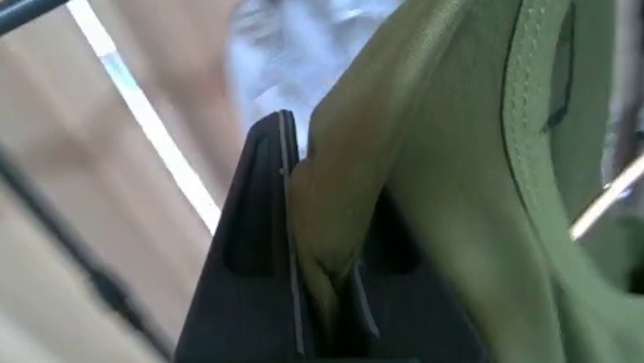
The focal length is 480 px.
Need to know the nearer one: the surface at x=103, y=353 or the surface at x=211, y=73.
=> the surface at x=211, y=73
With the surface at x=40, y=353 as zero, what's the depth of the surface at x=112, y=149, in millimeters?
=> approx. -157 millimeters
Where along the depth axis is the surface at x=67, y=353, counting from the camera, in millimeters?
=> approx. 812 millimeters
